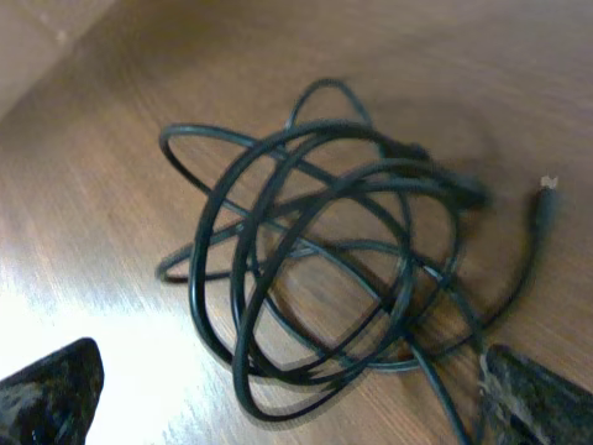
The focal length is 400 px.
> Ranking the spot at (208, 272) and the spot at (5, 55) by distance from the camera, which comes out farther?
spot at (5, 55)
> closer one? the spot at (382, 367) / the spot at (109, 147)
spot at (382, 367)
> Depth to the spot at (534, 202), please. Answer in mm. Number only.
221
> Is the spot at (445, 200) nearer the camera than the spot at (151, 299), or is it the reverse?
spot at (445, 200)
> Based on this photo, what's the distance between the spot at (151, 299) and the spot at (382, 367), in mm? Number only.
193
